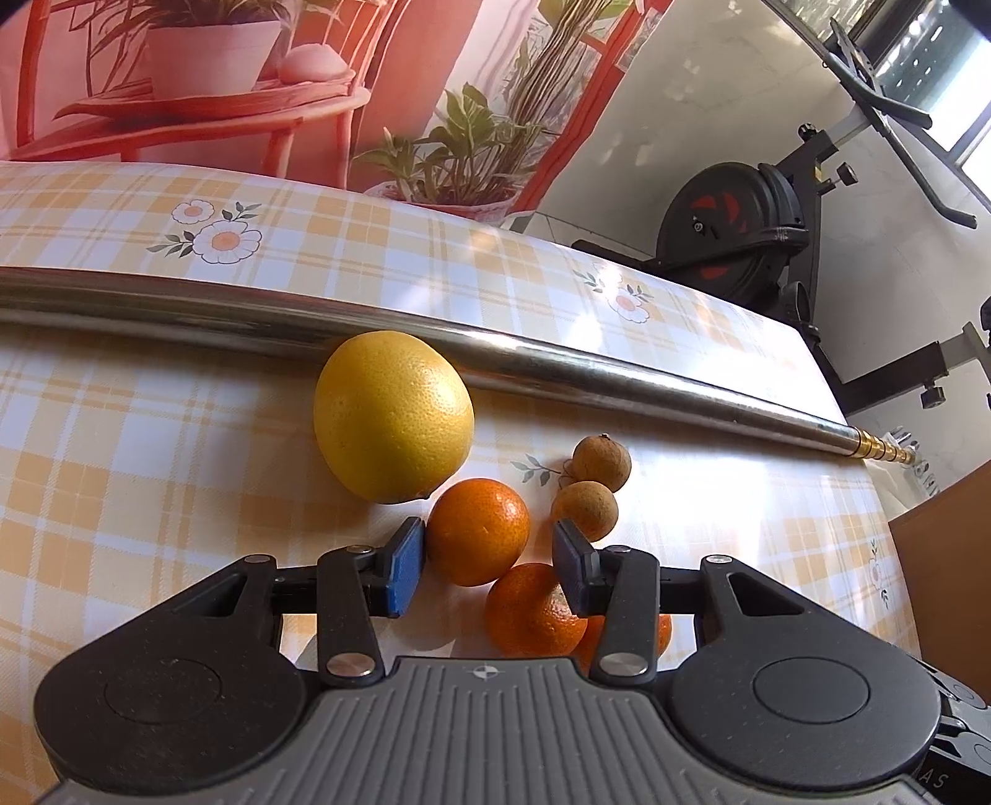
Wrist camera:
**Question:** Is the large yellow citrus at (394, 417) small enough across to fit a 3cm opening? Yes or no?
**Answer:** no

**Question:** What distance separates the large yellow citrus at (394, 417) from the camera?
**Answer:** 13.9cm

